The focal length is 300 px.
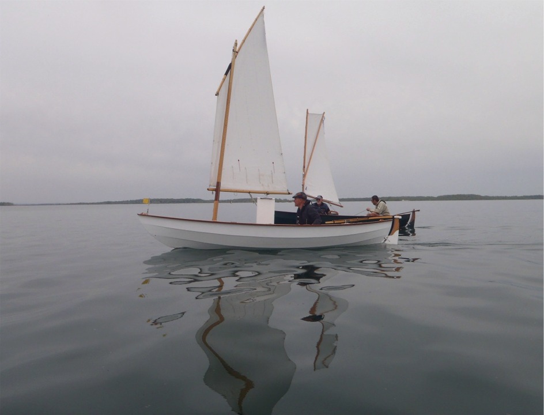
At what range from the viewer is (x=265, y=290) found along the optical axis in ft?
25.5

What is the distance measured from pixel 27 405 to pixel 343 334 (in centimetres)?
435

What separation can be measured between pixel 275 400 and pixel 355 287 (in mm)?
5140

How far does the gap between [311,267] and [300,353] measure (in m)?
6.11

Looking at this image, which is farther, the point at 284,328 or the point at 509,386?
the point at 284,328

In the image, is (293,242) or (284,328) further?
(293,242)

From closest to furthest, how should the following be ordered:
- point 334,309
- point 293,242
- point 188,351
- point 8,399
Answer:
point 8,399 < point 188,351 < point 334,309 < point 293,242

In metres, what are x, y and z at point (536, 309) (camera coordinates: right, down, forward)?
(5.50, 2.12, 6.34)

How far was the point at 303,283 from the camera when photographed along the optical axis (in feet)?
27.7

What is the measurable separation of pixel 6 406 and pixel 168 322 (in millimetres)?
2576

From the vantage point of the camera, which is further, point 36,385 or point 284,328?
point 284,328

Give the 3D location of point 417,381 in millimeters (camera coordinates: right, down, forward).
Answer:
(1816, 2176, 3805)

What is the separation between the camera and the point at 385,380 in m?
3.86

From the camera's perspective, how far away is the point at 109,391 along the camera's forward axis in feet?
12.1

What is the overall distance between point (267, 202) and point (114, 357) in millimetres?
9722

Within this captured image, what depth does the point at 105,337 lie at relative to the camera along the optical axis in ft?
17.2

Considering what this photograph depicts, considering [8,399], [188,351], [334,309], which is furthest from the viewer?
[334,309]

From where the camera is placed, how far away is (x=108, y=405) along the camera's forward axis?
344cm

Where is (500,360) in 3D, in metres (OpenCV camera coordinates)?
(3.22, 2.15, 4.29)

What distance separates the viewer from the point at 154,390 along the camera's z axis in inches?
146

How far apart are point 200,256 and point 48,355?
7.87m

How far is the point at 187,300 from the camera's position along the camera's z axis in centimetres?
710

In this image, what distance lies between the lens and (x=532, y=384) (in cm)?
371
